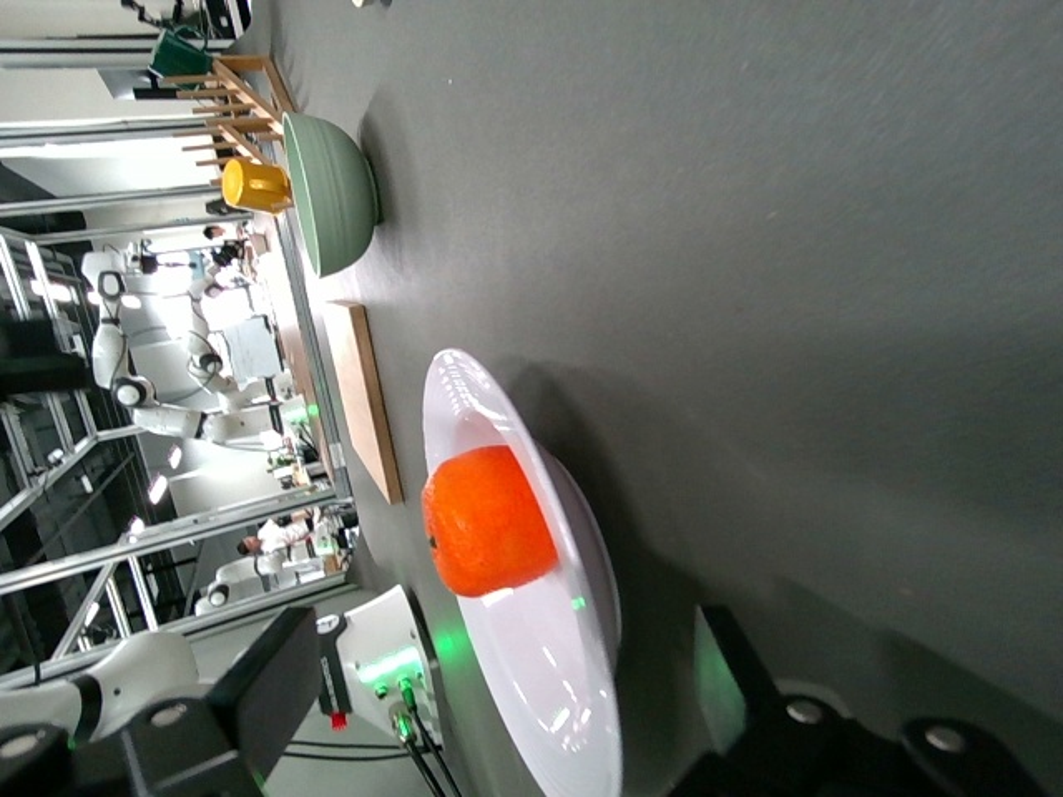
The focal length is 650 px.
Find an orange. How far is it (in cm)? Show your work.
Location: (485, 527)
Opposite edges: (458, 455), (506, 587)
Size in pixels = sqrt((506 - 458)^2 + (587 - 455)^2) = 140 px
True size: about 6.1 cm
Distance from the camera = focal length * true size / size in pixels = 650 * 6.1 / 140 = 28.3 cm
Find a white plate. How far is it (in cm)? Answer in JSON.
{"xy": [543, 638], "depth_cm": 32.9}
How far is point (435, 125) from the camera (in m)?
0.347
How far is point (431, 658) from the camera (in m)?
0.830
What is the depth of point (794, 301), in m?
0.146
